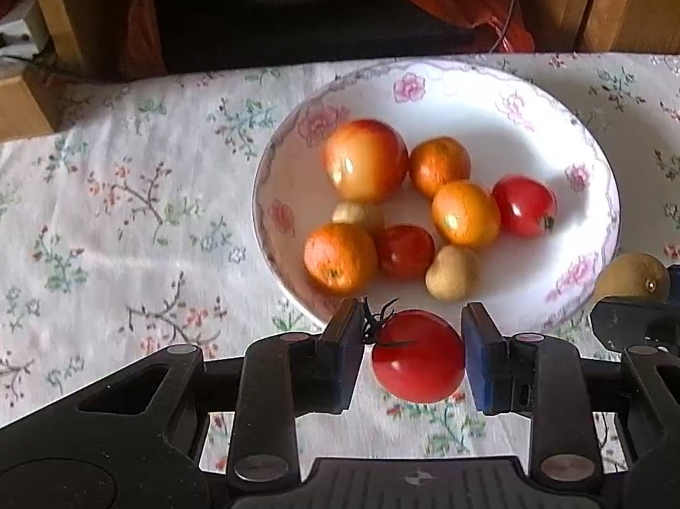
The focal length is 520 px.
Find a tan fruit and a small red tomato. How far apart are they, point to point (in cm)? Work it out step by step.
Tan fruit: at (455, 269), depth ≈ 23.3 cm
Small red tomato: at (529, 206), depth ≈ 25.1 cm
Difference in the image plane ≈ 4.7 cm
Depth difference = 25.1 - 23.3 = 1.8 cm
Distance = √(difference in the image plane² + depth difference²) = √(4.7² + 1.8²) = 5.0 cm
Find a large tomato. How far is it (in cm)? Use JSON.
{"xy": [417, 354], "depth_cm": 14.1}
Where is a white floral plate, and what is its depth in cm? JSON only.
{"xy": [510, 125], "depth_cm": 30.5}
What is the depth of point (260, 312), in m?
0.24
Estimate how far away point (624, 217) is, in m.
0.28
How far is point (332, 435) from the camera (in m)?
0.21
